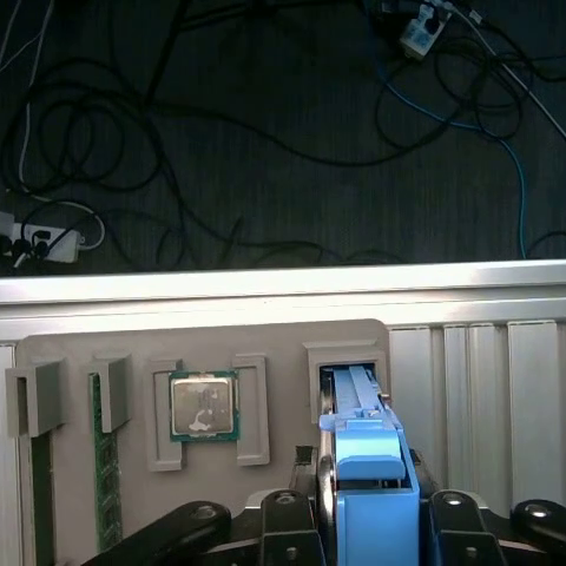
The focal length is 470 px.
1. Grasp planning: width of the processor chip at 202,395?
Probably around 1.4 in.
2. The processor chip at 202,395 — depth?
The camera is 9.9 in from the processor chip at 202,395.
